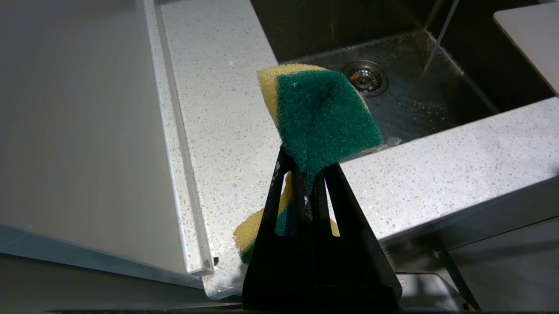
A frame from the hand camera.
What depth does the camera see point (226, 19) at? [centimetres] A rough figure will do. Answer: about 49 cm
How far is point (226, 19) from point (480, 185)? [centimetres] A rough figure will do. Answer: about 46 cm
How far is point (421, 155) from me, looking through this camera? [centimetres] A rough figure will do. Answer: about 35 cm
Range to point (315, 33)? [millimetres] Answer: about 665 mm
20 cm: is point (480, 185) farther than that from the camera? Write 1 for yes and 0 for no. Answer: 1
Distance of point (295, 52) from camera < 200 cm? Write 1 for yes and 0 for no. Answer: 1
